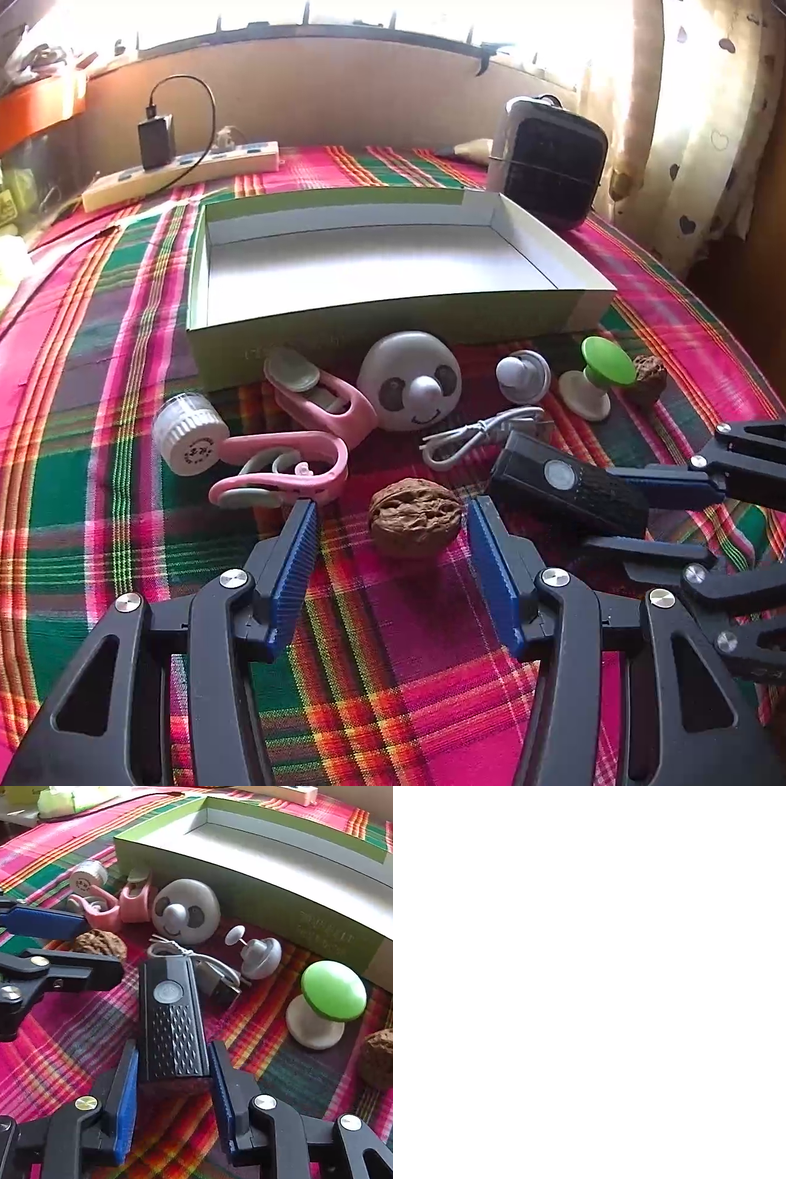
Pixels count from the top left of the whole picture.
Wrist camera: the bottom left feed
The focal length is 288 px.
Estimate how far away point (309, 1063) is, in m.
0.123
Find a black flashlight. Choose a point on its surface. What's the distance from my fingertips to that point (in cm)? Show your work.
Where the fingertips would meet: at (173, 1055), depth ≈ 12.9 cm
Black flashlight: at (171, 1022), depth ≈ 11.6 cm
Ahead = object depth − fingertip depth = 11.6 − 12.9 = -1.3 cm
Right of the fingertips ≈ -0.1 cm
Down from the fingertips ≈ -1.7 cm
Straight-line distance = √(ahead² + right² + down²) = √((-1.3)² + (-0.1)² + (-1.7)²) = 2.1 cm
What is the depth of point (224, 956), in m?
0.168
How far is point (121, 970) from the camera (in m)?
0.143
